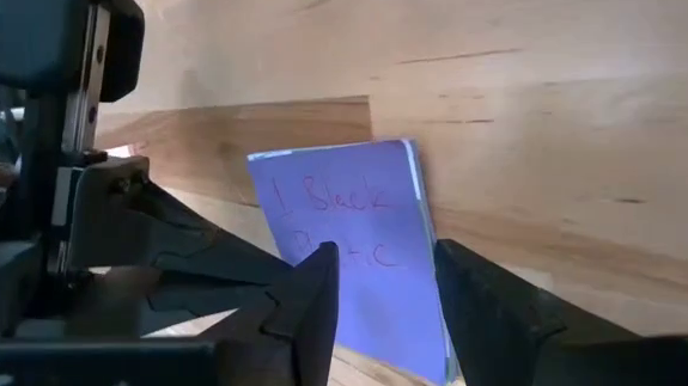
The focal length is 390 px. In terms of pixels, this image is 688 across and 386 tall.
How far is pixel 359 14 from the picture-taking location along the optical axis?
0.341 feet

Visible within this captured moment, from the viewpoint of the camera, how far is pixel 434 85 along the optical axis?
95 millimetres

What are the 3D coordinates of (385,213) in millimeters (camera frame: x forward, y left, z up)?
(118, -13, -6)

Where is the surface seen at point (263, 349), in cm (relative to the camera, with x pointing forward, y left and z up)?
(4.4, 0.9, -1.8)

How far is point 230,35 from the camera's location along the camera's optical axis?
0.480ft

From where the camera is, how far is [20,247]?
0.377 feet

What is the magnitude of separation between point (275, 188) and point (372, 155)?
0.053 m

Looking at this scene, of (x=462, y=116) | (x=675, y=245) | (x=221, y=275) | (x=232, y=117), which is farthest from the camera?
(x=232, y=117)

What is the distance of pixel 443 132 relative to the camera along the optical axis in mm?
97

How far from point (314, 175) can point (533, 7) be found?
0.083 m

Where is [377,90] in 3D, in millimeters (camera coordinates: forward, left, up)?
(107, -9, 29)

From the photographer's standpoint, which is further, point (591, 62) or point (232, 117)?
point (232, 117)

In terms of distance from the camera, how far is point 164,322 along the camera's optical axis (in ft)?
0.453

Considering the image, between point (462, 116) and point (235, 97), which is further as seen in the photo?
point (235, 97)

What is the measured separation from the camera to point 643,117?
0.068m

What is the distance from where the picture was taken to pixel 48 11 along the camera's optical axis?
0.110 m

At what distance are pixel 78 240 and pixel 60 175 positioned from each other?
20mm

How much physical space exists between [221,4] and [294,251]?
0.322 ft

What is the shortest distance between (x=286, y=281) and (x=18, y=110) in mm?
101

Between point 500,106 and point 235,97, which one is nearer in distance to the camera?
point 500,106

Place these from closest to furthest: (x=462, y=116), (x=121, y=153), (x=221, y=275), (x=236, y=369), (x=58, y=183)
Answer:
(x=236, y=369), (x=462, y=116), (x=58, y=183), (x=221, y=275), (x=121, y=153)

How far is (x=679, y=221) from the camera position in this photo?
69 mm

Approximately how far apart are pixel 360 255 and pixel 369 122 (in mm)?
46
